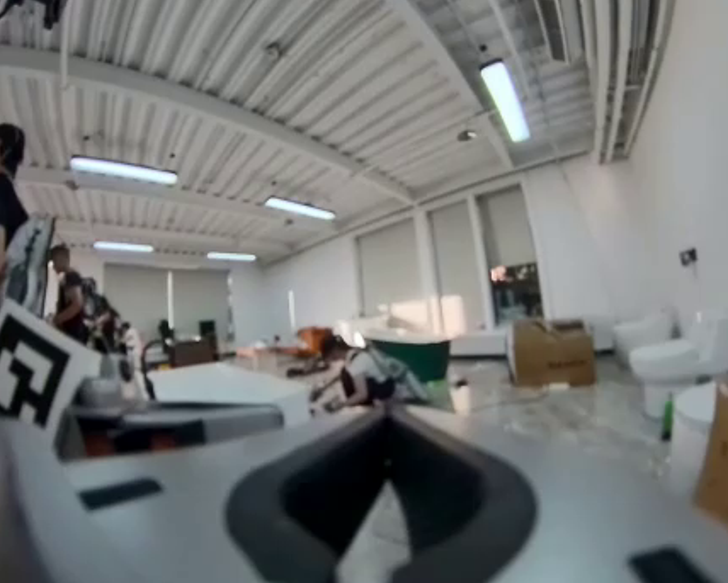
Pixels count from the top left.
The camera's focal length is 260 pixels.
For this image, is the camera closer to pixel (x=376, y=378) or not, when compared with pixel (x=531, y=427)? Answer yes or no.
no
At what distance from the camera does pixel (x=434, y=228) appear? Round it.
430 cm, roughly.
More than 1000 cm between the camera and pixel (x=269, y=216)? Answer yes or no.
no
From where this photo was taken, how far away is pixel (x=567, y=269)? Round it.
It's roughly 277 cm from the lens.
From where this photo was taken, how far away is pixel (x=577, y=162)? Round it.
Around 257 cm.
